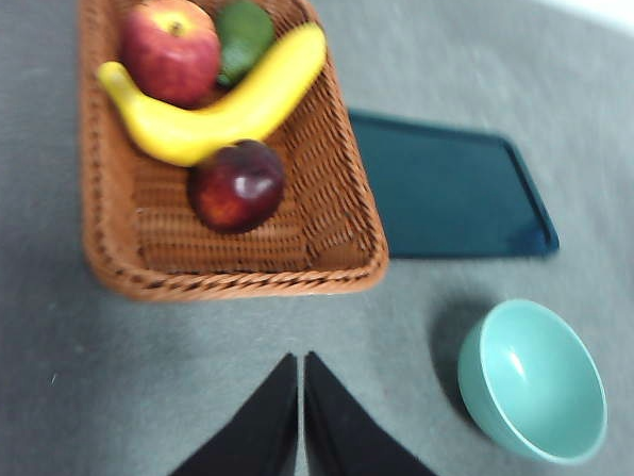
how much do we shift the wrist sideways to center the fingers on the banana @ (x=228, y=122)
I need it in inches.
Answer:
2 inches to the left, approximately.
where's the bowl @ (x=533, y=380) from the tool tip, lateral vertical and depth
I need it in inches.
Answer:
8 inches to the right, 7 inches down and 10 inches forward in the hand's frame.
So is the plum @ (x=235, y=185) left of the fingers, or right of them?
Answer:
left
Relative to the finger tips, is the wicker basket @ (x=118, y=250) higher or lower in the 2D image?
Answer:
The wicker basket @ (x=118, y=250) is higher in the 2D image.
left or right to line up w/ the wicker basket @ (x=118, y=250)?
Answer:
Should be left.
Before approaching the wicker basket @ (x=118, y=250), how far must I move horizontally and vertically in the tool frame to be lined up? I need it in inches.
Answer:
The sideways and vertical offset from the gripper's axis to the wicker basket @ (x=118, y=250) is 4 inches to the left and 1 inch down.
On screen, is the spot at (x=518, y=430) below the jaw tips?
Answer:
Yes.
